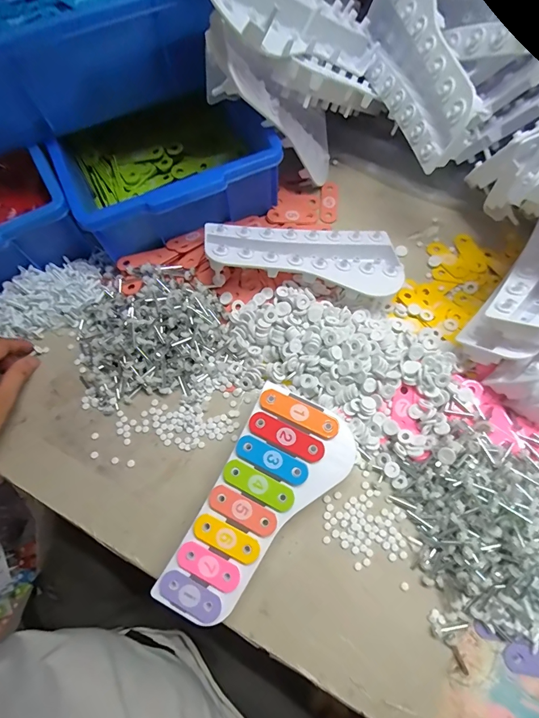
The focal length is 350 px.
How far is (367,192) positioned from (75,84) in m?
0.38

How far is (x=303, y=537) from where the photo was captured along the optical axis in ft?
1.14

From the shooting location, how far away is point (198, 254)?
46.0 cm

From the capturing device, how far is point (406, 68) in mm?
440

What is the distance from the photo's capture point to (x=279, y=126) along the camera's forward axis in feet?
1.41

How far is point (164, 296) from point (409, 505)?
35.0 cm

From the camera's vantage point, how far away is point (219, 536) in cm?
31.4

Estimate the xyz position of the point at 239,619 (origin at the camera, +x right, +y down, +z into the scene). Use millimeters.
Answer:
(-28, 249, 318)

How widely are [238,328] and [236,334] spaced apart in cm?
1.2

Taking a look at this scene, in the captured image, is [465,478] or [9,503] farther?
[9,503]

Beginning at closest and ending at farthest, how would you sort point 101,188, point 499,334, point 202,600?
point 202,600 → point 499,334 → point 101,188

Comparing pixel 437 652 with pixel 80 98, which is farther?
pixel 80 98

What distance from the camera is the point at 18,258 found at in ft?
1.41

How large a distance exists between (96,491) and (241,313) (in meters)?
0.25

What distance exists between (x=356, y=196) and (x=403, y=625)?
0.53 metres

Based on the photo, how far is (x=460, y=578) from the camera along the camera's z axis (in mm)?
309

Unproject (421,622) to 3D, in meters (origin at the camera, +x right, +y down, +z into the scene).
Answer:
(0.144, 0.250, 0.313)

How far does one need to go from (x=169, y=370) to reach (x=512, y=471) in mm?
363

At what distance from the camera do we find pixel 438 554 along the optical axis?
32.8cm

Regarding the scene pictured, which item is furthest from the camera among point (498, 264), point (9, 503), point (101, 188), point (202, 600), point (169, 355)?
point (9, 503)

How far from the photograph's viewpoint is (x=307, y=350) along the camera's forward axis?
39.7 cm

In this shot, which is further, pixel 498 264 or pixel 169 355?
pixel 498 264

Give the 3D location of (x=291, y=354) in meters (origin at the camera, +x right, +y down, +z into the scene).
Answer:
(0.024, -0.003, 0.392)
